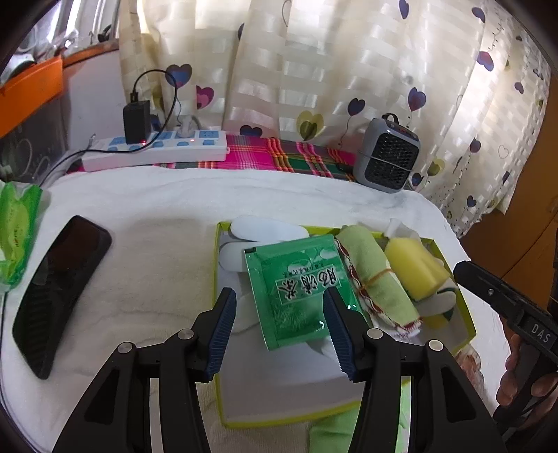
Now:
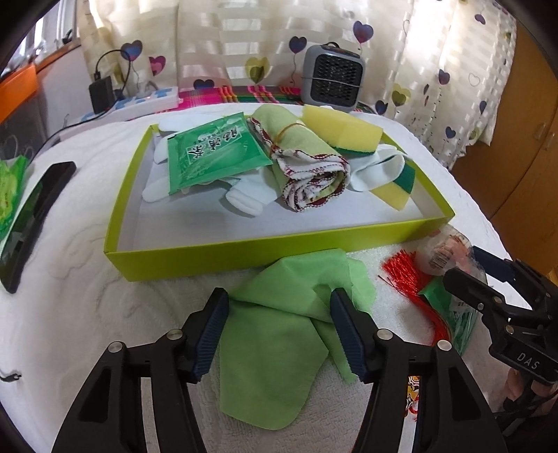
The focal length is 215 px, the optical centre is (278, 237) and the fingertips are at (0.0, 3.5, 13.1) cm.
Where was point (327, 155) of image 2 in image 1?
[413, 322]
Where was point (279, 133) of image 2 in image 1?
[371, 278]
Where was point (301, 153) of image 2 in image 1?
[398, 327]
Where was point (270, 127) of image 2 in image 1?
[360, 266]
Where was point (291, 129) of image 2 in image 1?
[384, 279]
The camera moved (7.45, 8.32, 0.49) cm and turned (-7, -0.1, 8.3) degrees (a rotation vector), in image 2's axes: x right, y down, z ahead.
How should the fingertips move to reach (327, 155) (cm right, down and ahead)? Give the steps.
In image 1: (413, 322)
Lens distortion: too large to triangulate
Depth ≈ 12.4 cm
Right of the camera ≈ 3.0 cm
Down from the camera ≈ -5.1 cm
Offset = (right, down, depth) - fingertips = (3.0, -5.1, 12.4) - (0.0, 3.5, 13.1) = (3.0, -8.6, -0.7) cm
If I closed now, would that point be between the fingertips? no
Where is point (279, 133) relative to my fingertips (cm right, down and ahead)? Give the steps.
In image 1: (371, 278)
Lens distortion: too large to triangulate
Depth ≈ 14.8 cm
Right of the camera ≈ 0.1 cm
Down from the camera ≈ -7.8 cm
Offset = (right, down, depth) - fingertips = (0.1, -7.8, 14.8) - (0.0, 3.5, 13.1) = (0.1, -11.3, 1.7) cm
If I closed now, would that point be between the fingertips? no
